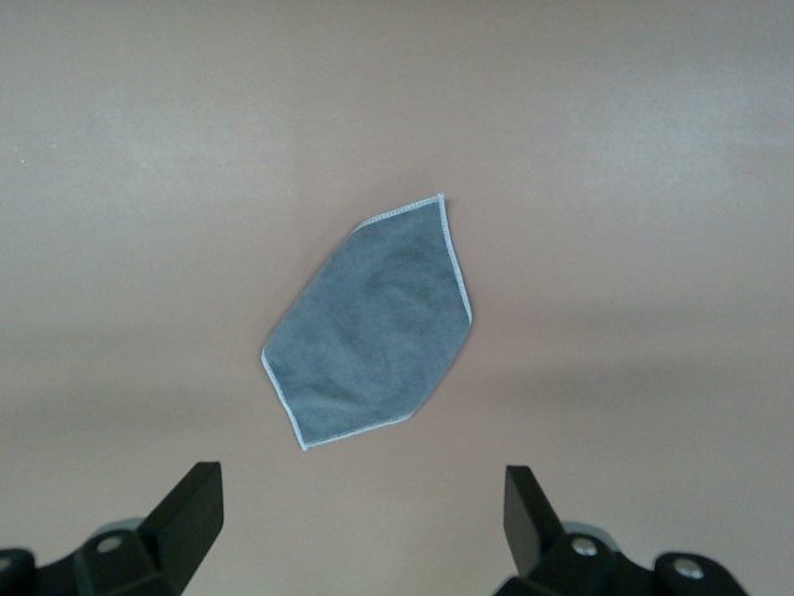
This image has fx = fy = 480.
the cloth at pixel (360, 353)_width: 24.5 centimetres
